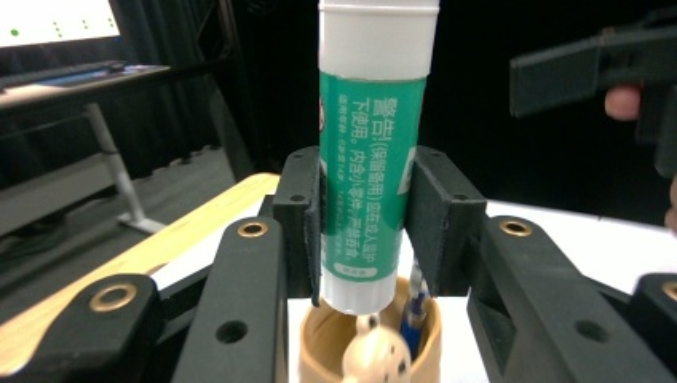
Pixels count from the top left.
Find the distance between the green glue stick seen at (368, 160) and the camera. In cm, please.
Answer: Close to 9.0 centimeters.
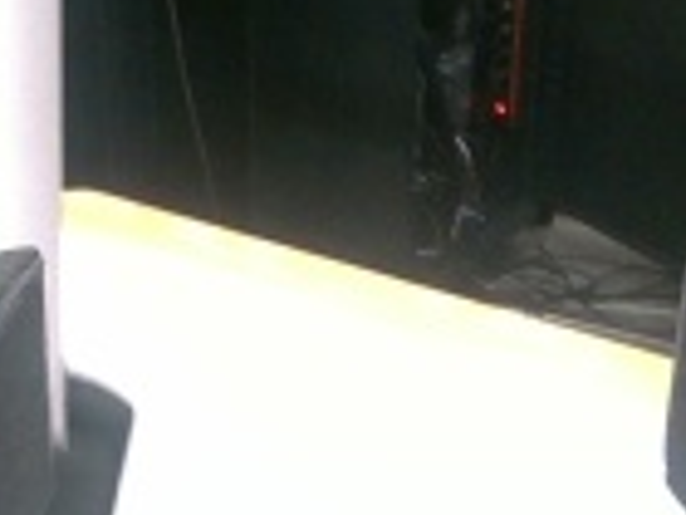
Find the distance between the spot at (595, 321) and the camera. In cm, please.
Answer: Close to 204.0 centimeters.
